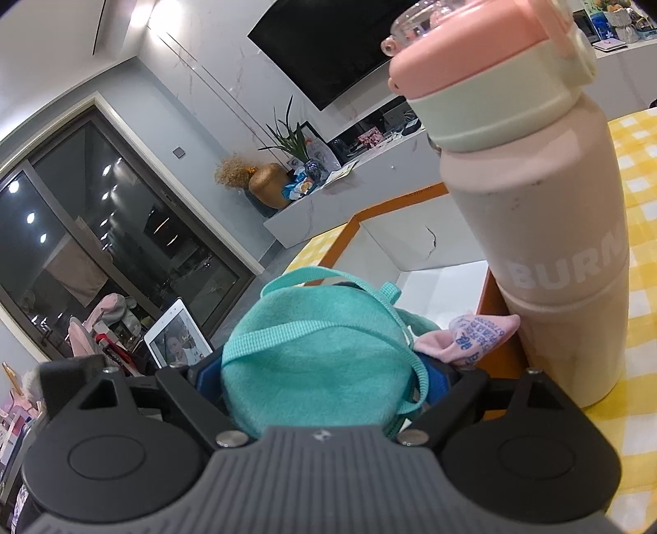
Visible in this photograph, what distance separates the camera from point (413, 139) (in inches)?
54.04

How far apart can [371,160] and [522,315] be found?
5.355 feet

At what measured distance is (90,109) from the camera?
1.750m

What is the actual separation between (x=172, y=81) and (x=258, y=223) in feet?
5.104

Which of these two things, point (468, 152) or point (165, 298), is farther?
point (165, 298)

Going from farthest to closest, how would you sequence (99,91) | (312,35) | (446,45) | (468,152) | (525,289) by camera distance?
(99,91) > (312,35) > (525,289) > (468,152) > (446,45)

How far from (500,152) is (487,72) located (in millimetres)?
25

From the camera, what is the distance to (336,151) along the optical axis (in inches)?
78.59

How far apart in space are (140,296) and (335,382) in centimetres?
238.8

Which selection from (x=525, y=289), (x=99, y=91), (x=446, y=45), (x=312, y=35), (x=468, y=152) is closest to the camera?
(x=446, y=45)

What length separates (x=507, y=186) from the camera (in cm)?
7.9

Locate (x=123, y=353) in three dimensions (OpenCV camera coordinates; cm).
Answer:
(-100.0, 37.7, 126.8)

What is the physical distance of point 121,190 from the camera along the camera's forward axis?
2.086 meters

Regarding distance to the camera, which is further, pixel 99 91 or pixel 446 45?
pixel 99 91

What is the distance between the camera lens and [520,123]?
0.068 meters

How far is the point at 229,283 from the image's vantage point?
2.687 metres

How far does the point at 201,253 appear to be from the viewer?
253.2 centimetres

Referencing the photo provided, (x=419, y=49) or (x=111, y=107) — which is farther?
(x=111, y=107)

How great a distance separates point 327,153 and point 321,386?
6.770ft

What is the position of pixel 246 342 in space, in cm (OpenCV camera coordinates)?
(-2.8, 2.3, 10.6)

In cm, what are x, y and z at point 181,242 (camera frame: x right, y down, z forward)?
(-122.0, -30.7, 242.9)

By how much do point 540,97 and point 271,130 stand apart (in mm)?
2293

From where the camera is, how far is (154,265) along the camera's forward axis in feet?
7.513
